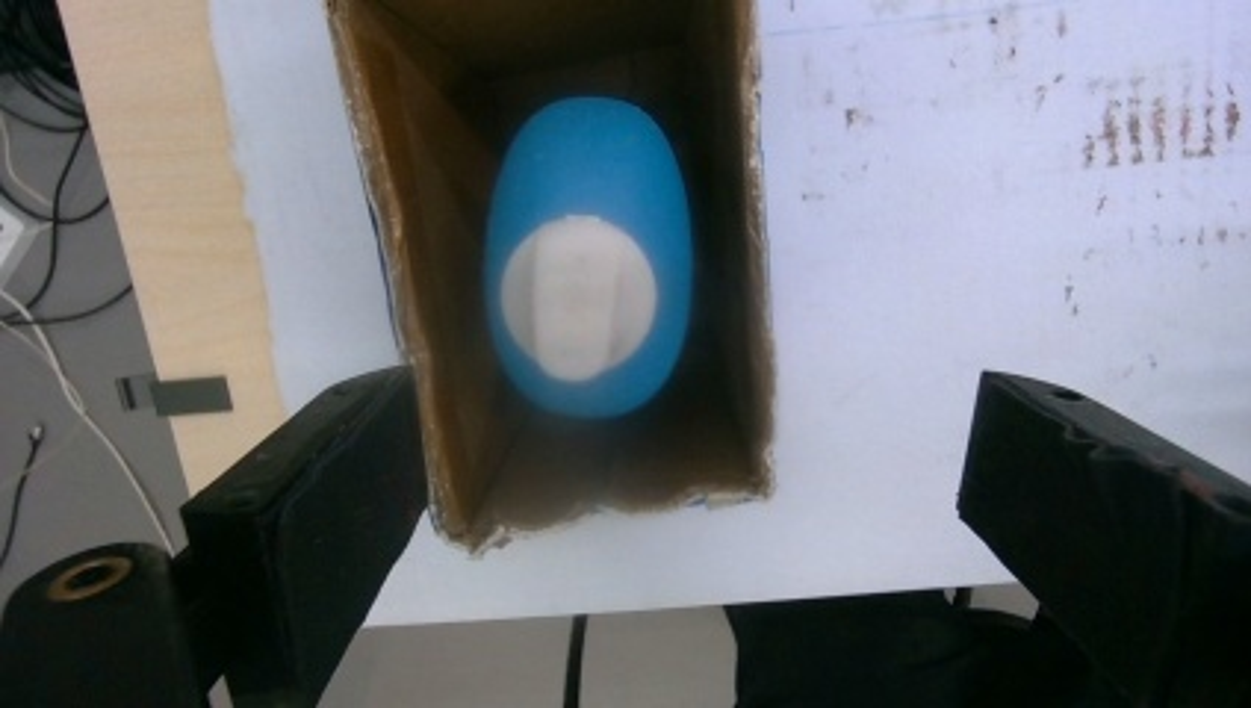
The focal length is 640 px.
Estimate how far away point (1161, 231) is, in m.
0.315
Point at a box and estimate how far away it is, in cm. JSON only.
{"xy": [452, 66], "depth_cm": 23.5}
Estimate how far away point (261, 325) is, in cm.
34.8
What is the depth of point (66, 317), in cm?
102.6
